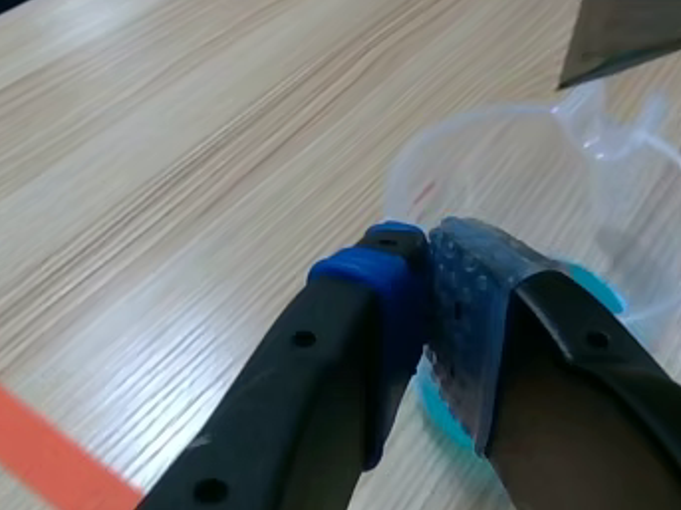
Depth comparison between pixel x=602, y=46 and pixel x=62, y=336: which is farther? pixel x=62, y=336
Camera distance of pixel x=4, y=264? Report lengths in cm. about 33.3 centimetres
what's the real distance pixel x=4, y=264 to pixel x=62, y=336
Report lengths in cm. about 5.3 centimetres
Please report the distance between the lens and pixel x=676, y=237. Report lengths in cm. about 22.7 centimetres
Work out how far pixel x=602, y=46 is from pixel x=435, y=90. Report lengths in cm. about 27.2 centimetres
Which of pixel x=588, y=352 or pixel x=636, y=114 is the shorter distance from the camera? pixel x=588, y=352
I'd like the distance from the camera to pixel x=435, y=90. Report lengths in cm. about 41.1 centimetres
